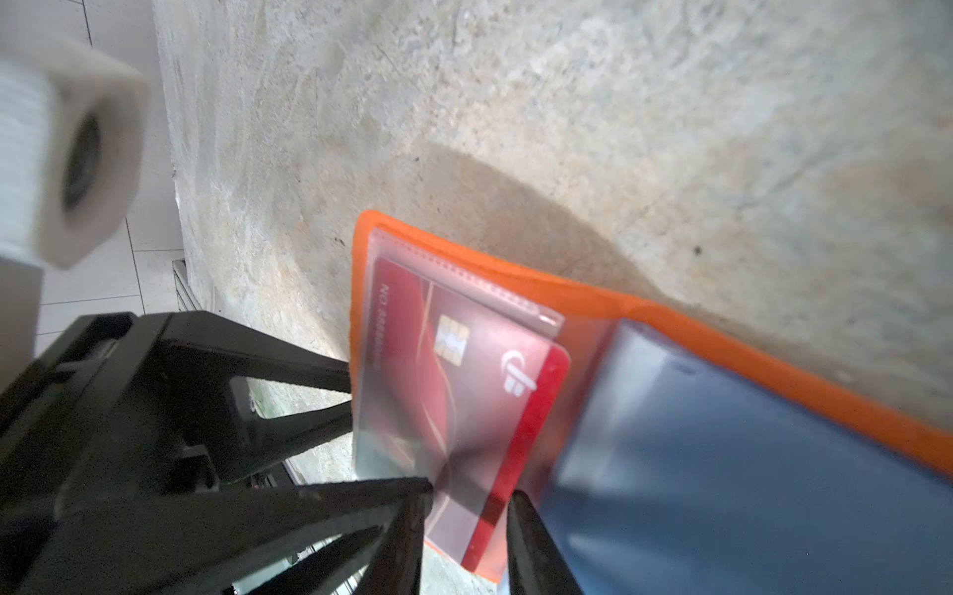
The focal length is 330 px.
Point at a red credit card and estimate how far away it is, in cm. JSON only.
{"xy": [461, 377], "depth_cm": 8.5}
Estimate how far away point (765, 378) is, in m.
0.061
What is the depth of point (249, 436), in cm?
12.9
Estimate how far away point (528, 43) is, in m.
0.081
